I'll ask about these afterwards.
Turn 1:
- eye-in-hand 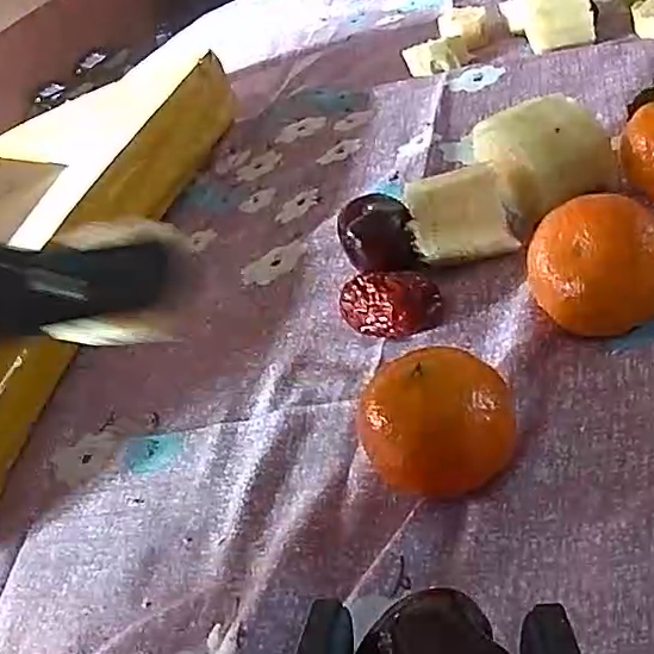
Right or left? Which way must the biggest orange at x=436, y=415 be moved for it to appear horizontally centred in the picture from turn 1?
left

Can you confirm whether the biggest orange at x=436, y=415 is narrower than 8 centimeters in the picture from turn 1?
yes

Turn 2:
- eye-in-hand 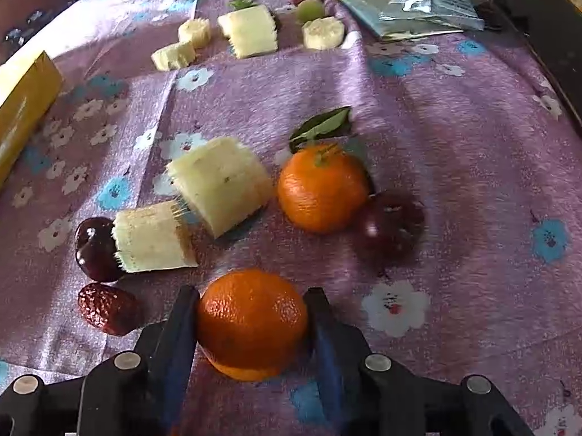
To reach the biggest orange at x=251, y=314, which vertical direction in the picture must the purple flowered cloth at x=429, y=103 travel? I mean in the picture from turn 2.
down

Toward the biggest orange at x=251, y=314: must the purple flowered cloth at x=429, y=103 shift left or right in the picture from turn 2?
left

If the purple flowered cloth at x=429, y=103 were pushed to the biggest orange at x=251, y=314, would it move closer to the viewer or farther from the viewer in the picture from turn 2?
closer

